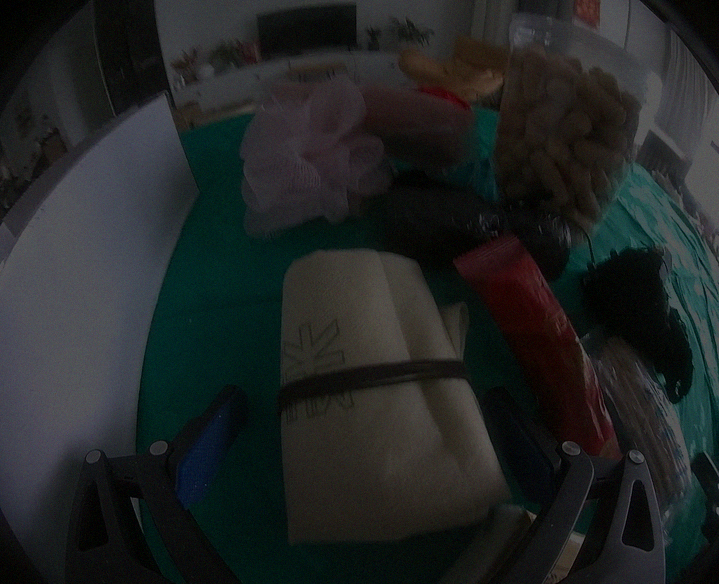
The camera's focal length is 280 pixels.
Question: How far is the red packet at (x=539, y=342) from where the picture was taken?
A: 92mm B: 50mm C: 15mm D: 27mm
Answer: A

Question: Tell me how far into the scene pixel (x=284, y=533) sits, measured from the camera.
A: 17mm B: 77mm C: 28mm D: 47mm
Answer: B

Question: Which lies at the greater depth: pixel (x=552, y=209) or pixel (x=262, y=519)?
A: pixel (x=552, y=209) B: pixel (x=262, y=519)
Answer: A

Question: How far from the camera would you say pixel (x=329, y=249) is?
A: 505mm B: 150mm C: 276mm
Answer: B

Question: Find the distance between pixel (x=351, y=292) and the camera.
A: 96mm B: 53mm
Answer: A

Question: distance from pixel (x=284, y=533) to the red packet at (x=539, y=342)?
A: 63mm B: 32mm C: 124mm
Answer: C

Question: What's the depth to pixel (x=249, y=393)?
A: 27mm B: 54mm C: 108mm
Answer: C

